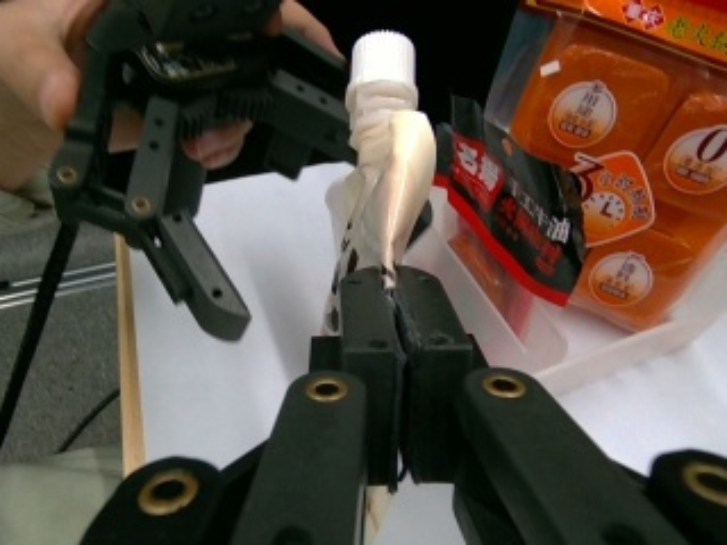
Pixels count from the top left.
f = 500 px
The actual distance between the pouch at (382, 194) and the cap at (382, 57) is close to 4.1 cm.
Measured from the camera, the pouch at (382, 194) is 11.6 cm away.
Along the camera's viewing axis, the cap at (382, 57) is 13.1 cm out.
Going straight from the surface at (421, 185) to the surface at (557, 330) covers 17.3 cm.
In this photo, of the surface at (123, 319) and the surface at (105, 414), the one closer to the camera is the surface at (123, 319).
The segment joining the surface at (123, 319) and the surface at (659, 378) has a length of 35.4 cm.
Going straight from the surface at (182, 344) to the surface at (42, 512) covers 13.6 cm.
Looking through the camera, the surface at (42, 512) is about 30.3 cm away.
